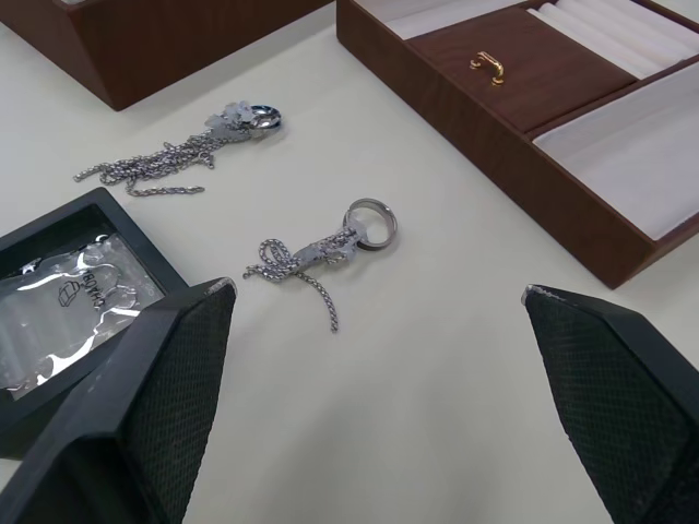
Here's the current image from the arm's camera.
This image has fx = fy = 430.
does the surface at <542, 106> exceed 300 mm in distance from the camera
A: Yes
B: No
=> B
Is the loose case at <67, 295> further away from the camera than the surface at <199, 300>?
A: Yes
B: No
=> A
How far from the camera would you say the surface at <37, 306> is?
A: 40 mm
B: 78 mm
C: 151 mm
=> C
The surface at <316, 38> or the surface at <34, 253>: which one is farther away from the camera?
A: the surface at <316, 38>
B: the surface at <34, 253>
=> A
